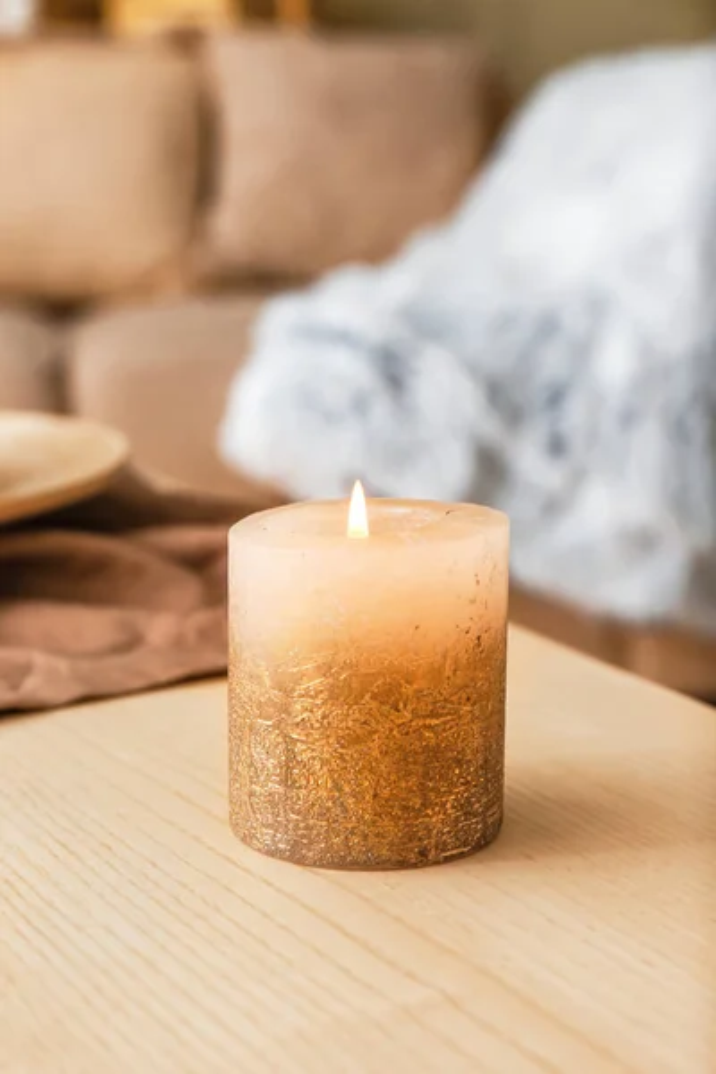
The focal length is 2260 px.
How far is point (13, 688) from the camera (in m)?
0.690
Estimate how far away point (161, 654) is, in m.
0.726
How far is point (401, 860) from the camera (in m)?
0.554
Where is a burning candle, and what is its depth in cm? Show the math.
Position in the image: (366, 679)
Opposite edges: (358, 865), (376, 500)
Size in pixels = sqrt((376 - 358)^2 + (865 - 500)^2) = 365 px
Actual size ≈ 8.9 cm
Depth = focal length * actual size / size in pixels = 2260 * 8.9 / 365 = 55.1 cm
